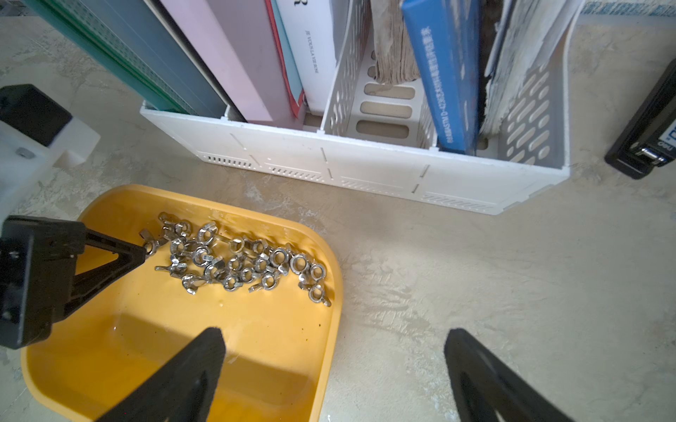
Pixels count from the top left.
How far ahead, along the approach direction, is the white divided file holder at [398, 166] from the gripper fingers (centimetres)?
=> 11.8 centimetres.
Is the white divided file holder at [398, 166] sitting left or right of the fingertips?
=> Right.
